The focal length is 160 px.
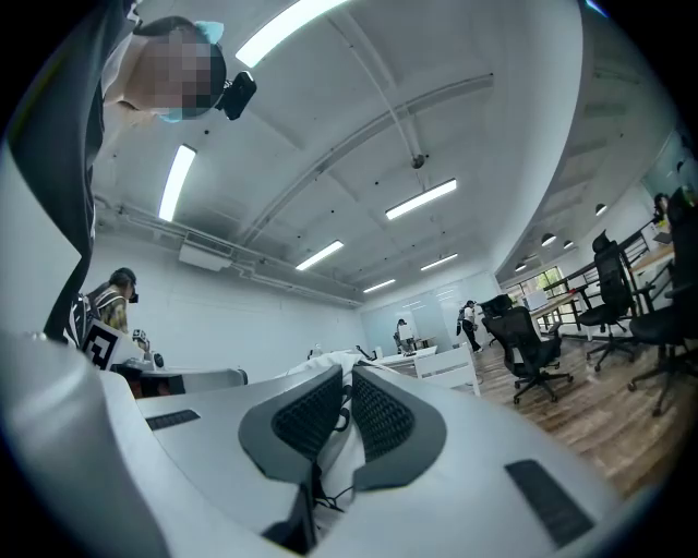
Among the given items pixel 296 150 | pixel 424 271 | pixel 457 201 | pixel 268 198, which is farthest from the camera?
pixel 424 271

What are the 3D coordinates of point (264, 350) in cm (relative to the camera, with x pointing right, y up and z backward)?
(-193.7, -155.9, -336.0)

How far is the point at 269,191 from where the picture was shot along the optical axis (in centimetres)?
228.0

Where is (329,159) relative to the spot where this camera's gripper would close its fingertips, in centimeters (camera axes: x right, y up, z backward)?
(-26.5, 179.5, -189.2)

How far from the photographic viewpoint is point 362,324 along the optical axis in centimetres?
659.4

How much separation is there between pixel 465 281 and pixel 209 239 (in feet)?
23.553

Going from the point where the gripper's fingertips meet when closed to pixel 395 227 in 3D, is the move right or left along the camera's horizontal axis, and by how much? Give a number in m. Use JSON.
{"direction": "right", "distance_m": 1.228}

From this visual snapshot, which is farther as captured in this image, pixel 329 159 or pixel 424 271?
pixel 424 271

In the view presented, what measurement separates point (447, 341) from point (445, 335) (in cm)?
23.9

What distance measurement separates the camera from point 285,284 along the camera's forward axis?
3882 millimetres

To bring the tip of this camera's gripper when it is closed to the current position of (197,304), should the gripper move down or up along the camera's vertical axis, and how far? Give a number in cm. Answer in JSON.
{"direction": "down", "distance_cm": 38.6}

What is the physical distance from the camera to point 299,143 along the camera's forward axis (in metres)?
1.739

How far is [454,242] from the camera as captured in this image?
17.561 ft

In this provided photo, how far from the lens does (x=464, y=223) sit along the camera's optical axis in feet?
14.389

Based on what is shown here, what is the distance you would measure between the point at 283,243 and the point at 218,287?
5.838 feet

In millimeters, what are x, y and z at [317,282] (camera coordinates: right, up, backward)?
(-1042, -15, -5408)

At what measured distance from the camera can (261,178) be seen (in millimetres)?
2048

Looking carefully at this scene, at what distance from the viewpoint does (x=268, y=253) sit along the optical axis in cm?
392.4

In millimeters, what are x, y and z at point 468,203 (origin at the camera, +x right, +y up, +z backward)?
(3149, 2095, -3524)

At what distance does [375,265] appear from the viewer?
5.924 metres

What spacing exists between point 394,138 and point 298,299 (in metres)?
4.446

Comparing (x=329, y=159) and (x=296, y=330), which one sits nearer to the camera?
(x=329, y=159)

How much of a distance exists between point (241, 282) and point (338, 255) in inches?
108.65

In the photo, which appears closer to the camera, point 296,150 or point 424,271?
point 296,150

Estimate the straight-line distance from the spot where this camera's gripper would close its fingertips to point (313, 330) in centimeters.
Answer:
495.8

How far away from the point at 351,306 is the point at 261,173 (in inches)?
220.35

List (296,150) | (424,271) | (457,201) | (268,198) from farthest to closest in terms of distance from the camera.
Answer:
(424,271) > (457,201) > (268,198) > (296,150)
